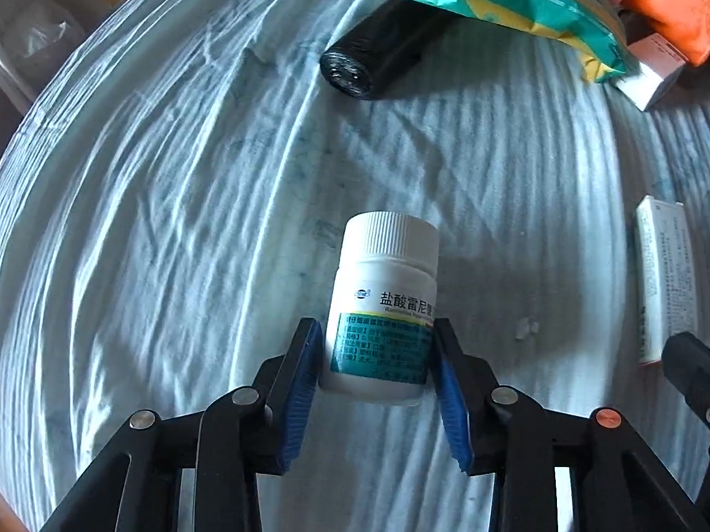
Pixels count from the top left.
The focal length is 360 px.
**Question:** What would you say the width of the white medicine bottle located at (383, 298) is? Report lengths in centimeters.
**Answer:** 3.2 centimeters

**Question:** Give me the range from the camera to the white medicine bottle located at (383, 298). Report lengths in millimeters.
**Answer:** 102 millimeters

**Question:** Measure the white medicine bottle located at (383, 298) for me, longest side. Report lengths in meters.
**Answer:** 0.059 meters

